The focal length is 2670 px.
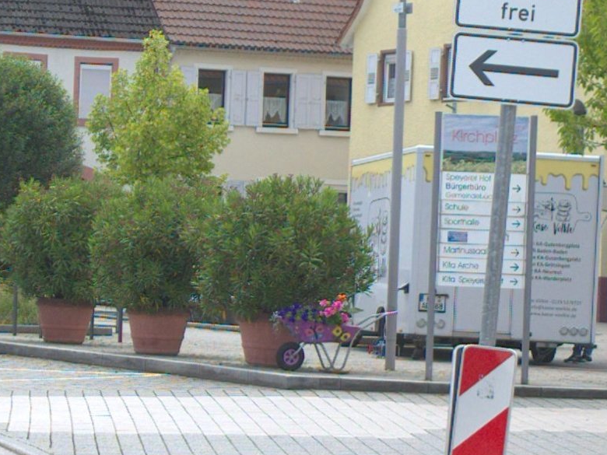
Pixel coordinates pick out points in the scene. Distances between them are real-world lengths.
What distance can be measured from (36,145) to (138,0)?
33.9m

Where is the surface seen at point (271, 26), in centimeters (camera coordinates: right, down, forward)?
(-91, -560, 7504)

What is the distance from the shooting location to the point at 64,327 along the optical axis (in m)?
35.1

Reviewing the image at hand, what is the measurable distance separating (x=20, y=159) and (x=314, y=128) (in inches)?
1381

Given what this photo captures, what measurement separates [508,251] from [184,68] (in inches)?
1298

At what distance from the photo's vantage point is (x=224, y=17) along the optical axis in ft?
244

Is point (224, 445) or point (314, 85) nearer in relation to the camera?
point (224, 445)

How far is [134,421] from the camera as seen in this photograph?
909 inches

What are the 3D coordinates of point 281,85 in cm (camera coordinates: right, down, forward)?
(-62, -392, 7458)

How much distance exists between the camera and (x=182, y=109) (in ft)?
197

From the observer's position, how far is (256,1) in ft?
248

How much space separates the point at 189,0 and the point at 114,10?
2.32 meters

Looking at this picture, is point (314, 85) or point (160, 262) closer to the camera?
point (160, 262)

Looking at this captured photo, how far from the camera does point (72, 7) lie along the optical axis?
7278cm

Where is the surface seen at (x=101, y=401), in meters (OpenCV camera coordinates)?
(-1.95, 1.67, 25.66)

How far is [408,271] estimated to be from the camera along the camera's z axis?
36493 mm

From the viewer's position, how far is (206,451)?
2050 cm

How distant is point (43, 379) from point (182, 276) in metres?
3.64

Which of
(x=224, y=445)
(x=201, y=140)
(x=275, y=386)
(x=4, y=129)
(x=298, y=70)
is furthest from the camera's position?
(x=298, y=70)

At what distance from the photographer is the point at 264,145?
74498 mm

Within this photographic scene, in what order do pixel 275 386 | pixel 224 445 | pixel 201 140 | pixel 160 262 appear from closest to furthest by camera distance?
pixel 224 445 → pixel 275 386 → pixel 160 262 → pixel 201 140

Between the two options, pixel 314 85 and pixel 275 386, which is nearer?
pixel 275 386

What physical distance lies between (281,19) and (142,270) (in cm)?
4361
